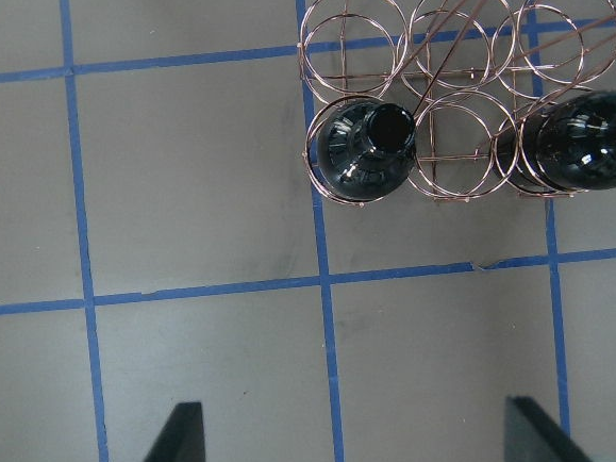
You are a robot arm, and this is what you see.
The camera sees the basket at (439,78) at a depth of 19.8in.
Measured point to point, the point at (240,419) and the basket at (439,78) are 16.1in apart.
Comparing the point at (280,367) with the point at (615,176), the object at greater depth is the point at (280,367).
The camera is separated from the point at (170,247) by 20.1in.
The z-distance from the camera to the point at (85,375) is 20.3in.
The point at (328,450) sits 20.2in from the camera.
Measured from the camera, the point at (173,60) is 19.9in away.
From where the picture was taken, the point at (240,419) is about 20.2in away.
